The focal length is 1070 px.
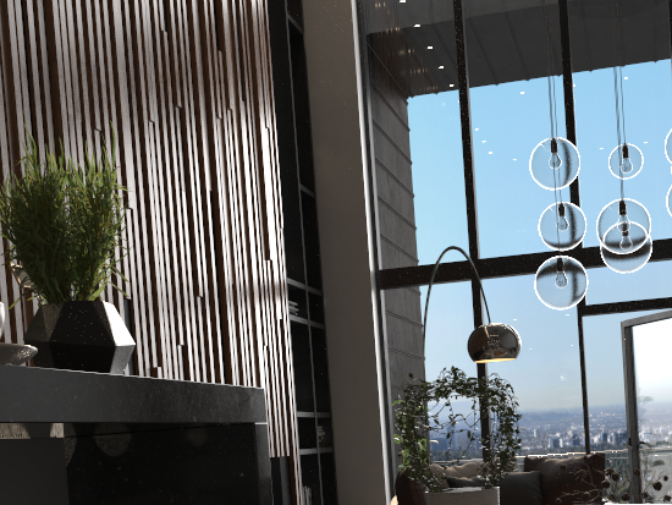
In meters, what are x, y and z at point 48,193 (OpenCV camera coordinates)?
(-0.36, -0.07, 1.43)

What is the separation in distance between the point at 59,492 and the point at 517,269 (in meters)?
7.68

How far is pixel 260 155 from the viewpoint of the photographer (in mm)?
7571

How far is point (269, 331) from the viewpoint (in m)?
7.30

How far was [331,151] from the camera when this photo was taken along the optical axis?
30.8 ft

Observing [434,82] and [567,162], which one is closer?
[567,162]

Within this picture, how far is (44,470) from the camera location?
150cm

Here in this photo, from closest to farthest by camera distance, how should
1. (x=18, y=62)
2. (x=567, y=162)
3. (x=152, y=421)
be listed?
(x=152, y=421) → (x=18, y=62) → (x=567, y=162)

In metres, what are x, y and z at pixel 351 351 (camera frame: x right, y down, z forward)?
(0.13, 0.82, 9.09)

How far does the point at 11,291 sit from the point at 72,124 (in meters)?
1.00

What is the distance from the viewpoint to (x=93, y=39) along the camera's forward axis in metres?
5.45

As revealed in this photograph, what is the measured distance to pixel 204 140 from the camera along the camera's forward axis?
21.7 feet

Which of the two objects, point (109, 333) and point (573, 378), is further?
point (573, 378)

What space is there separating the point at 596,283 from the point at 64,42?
5.12m

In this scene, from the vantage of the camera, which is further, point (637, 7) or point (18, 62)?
point (637, 7)

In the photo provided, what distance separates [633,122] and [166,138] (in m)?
4.42

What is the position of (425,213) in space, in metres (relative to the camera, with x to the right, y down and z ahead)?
(0.77, -0.32, 9.37)

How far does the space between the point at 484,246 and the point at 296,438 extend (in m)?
2.61

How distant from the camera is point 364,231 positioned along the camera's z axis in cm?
921

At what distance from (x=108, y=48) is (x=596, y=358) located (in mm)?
21664

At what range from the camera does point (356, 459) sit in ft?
29.3

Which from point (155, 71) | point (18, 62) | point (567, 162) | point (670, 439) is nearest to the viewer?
point (18, 62)

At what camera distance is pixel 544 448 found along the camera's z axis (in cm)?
877
